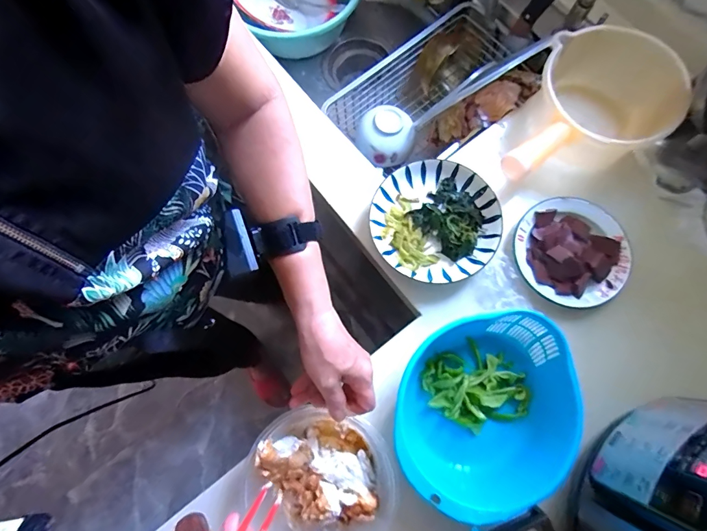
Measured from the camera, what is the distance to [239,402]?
1.269 meters

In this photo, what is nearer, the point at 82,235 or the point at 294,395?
the point at 82,235

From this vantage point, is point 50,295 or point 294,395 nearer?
point 50,295

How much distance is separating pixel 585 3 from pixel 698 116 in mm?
252

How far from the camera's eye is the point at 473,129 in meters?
0.625

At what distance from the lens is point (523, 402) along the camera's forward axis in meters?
0.498

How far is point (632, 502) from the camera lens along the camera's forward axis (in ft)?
1.139

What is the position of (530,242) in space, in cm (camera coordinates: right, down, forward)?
(25.2, -3.3, 54.8)

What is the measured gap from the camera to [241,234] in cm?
38.8

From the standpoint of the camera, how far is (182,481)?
1291mm

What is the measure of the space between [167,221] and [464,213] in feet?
1.278

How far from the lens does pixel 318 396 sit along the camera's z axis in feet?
1.467

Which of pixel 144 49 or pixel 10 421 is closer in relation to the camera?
pixel 144 49

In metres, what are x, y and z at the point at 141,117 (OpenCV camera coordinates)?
(-0.128, -0.089, 0.232)

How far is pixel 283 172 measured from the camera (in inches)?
14.86

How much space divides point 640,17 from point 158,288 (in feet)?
2.708

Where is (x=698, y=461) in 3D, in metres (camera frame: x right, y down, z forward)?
(0.280, 0.159, 0.312)

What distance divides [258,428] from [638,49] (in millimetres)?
1295

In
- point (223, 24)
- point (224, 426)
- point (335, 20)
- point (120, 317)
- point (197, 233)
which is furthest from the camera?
point (224, 426)

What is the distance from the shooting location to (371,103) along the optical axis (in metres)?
0.766

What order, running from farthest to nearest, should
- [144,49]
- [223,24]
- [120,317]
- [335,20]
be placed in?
[335,20] > [120,317] > [223,24] > [144,49]

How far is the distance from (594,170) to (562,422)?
0.389 metres

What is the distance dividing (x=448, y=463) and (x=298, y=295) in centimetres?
29.4
